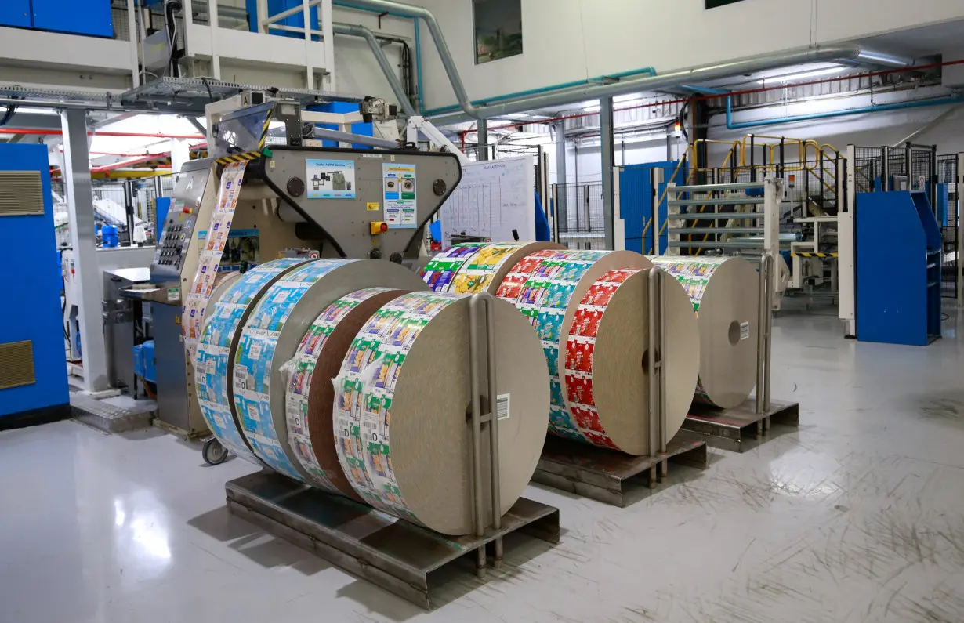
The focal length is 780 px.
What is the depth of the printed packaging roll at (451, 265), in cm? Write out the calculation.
Edge pixels: (473, 242), (433, 290)
True size ≈ 36.1 cm
Apparent size = sqrt((473 - 433)^2 + (290 - 242)^2) = 62 px
Distance from the camera = focal length * true size / apparent size = 780 * 36.1 / 62 = 454.2 cm
